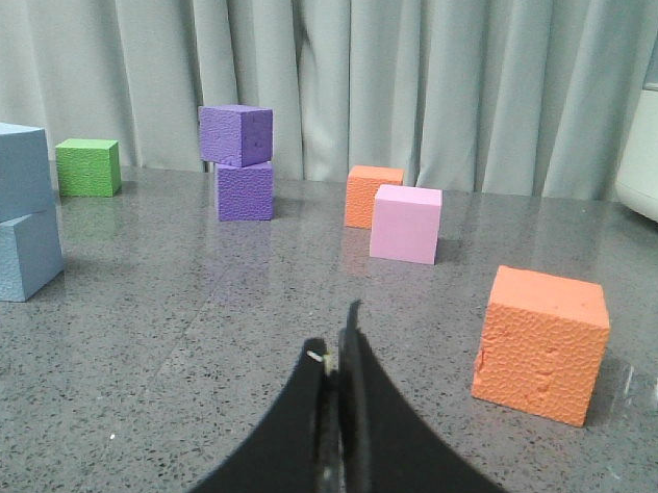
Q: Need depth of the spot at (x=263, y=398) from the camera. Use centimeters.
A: 27.5
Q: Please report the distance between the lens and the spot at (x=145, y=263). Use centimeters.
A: 44.6
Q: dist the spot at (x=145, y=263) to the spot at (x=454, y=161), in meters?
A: 0.469
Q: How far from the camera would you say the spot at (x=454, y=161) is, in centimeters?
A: 73.7
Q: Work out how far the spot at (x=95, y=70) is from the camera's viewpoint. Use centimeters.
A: 76.6
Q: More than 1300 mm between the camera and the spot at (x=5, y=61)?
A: No
